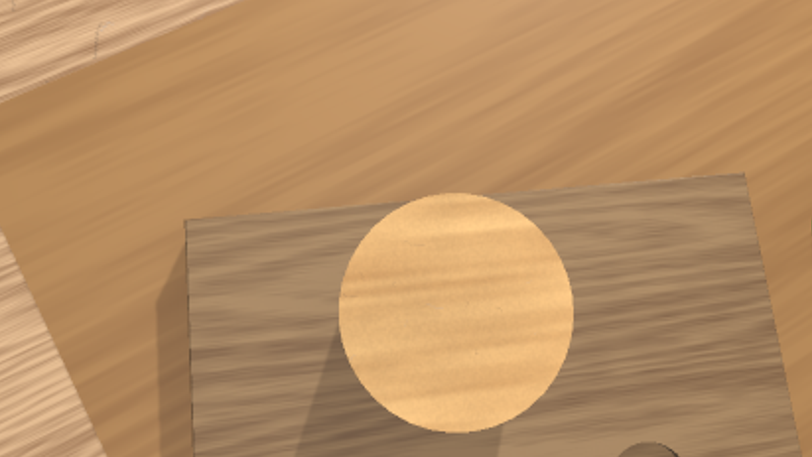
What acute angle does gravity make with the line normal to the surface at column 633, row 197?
about 0 deg

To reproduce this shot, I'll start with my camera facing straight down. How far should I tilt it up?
about 11 deg

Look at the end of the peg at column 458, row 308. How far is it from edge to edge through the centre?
about 5.1cm

